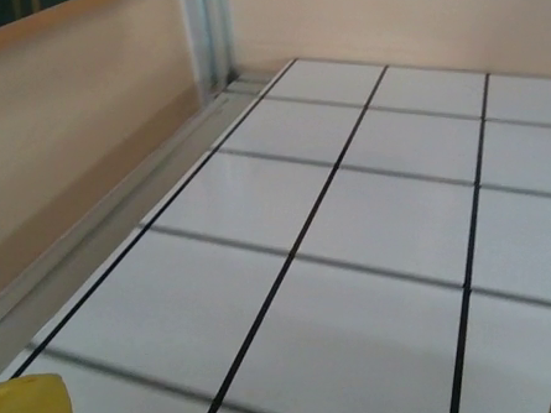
**Question:** Range to point x=393, y=294 (centimetres)? Number only.
**Answer:** 25.6

**Question:** what depth is point x=362, y=80 at
Use centimetres. Number only.
**Answer:** 48.3

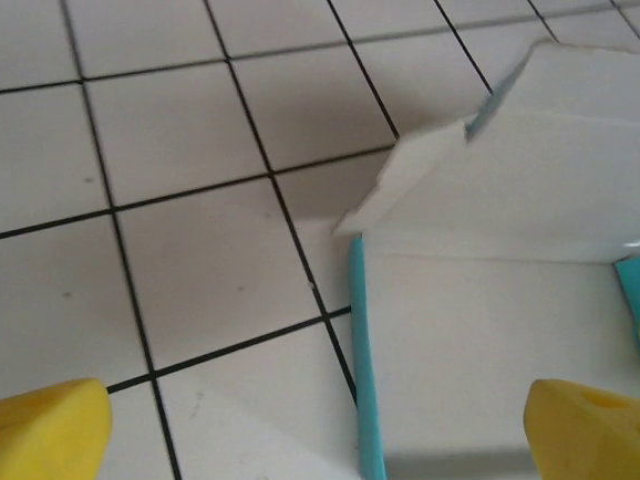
**Question:** Range to point x=632, y=16 (centimetres)? Number only.
**Answer:** 44.2

**Question:** what depth is point x=636, y=235 at
Use centimetres. Number only.
**Answer:** 28.0

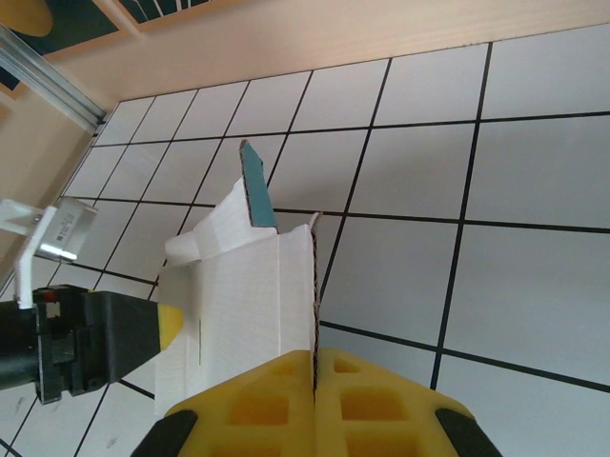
**Question:** Range to point x=69, y=310 (centimetres)? Number only.
**Answer:** 24.4

**Question:** what depth is point x=163, y=148 at
Use centimetres. Number only.
**Answer:** 53.3

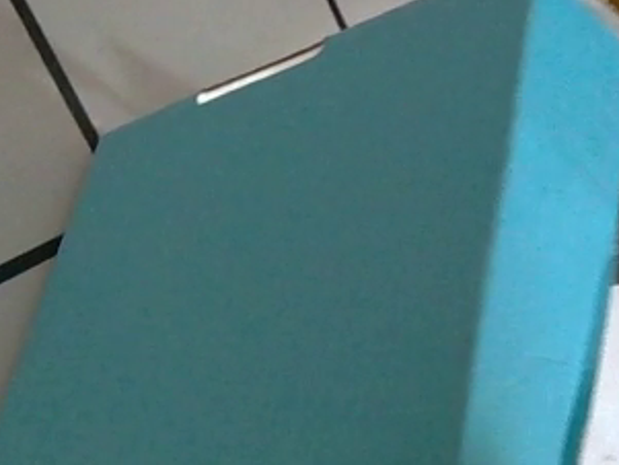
**Question:** Range to point x=500, y=48 (centimetres)? Number only.
**Answer:** 11.1

**Question:** what depth is point x=186, y=346 at
Use centimetres. Number only.
**Answer:** 14.4

